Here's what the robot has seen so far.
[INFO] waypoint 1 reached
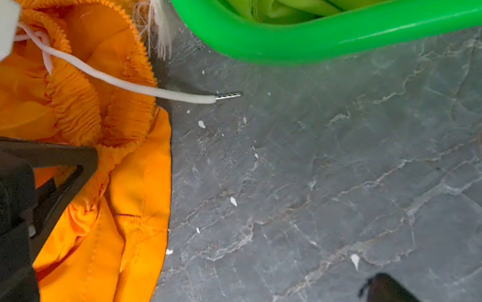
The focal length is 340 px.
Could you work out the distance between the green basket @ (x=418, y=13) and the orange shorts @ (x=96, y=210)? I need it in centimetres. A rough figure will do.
About 22 centimetres.

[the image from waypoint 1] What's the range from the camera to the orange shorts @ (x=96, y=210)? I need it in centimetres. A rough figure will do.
About 24 centimetres.

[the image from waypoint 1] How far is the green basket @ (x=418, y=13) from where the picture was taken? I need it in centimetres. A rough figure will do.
About 13 centimetres.

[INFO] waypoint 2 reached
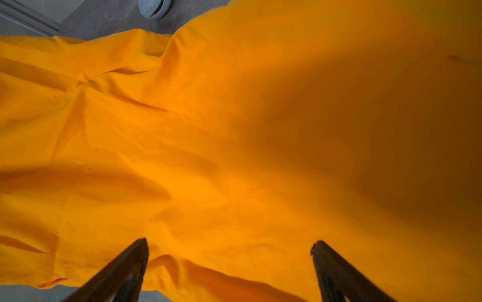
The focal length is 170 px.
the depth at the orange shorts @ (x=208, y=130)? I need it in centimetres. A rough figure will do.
About 17 centimetres.

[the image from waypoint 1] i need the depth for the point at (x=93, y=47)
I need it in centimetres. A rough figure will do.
About 26 centimetres.

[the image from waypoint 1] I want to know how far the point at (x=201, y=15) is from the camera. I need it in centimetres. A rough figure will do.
About 15 centimetres.

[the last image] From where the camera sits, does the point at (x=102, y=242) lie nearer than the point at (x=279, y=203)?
No.

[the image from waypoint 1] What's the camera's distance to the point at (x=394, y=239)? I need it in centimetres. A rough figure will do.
About 21 centimetres.

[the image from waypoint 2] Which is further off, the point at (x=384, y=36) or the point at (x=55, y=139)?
The point at (x=55, y=139).

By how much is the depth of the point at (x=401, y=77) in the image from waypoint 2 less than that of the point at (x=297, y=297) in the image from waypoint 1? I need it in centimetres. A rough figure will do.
11 centimetres.

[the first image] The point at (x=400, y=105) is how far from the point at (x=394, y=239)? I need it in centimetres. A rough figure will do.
About 7 centimetres.

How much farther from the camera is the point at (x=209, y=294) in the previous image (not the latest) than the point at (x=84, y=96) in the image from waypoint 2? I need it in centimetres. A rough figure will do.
5 centimetres.

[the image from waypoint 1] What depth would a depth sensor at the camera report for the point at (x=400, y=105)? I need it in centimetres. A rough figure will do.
About 22 centimetres.

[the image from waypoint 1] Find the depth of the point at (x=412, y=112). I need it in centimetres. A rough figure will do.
About 21 centimetres.

